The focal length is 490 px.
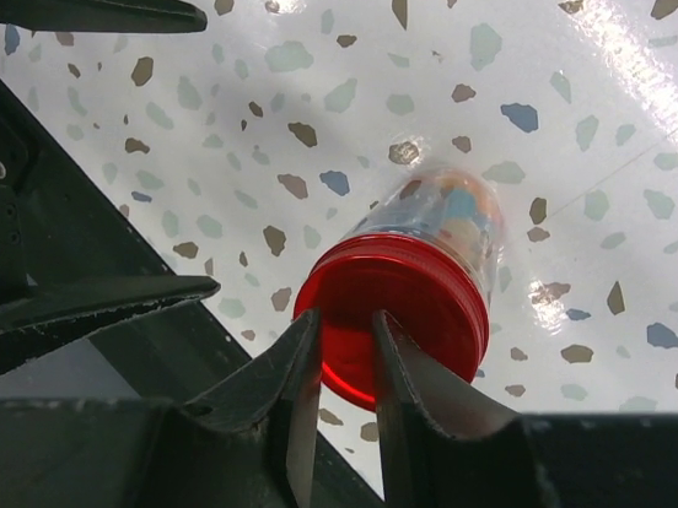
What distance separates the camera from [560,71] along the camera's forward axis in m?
0.217

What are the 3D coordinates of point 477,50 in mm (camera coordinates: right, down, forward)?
(65, -96, 226)

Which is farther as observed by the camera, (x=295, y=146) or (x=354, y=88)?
(x=295, y=146)

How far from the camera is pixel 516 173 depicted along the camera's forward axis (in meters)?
0.239

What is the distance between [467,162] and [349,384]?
137 millimetres

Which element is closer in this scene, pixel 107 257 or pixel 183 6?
pixel 183 6

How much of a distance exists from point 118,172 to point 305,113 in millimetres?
143

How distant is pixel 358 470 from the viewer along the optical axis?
0.346 meters

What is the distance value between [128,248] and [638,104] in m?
0.317

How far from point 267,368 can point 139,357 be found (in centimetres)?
31.5

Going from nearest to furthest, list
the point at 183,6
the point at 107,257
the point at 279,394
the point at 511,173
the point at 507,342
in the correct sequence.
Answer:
the point at 279,394, the point at 183,6, the point at 511,173, the point at 507,342, the point at 107,257

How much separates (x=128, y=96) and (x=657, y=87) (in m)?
0.287

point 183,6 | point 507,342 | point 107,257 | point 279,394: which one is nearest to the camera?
point 279,394

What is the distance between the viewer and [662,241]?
0.744 ft

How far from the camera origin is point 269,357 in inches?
4.06

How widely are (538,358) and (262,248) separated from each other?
0.177 meters

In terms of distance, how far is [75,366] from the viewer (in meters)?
0.405

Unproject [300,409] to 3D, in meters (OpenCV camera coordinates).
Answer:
(-0.008, 0.031, 0.097)

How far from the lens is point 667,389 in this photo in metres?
0.250

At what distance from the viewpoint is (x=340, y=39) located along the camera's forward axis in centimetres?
24.6

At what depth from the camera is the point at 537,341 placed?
10.47 inches

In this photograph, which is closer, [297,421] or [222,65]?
[297,421]

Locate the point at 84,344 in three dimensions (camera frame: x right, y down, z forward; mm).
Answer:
(-206, 73, 391)
